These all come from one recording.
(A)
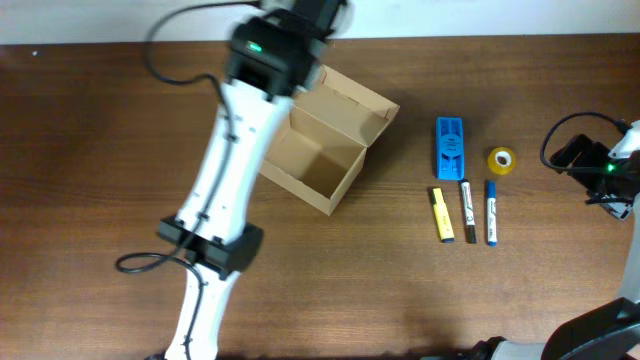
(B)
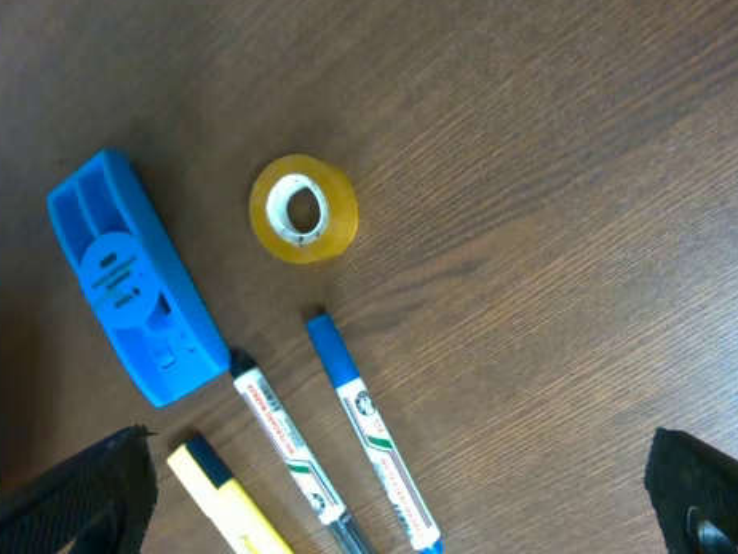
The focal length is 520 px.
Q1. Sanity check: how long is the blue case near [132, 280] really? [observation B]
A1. Probably 14.5 centimetres.

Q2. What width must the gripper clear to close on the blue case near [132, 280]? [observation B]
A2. Around 5.7 centimetres across.

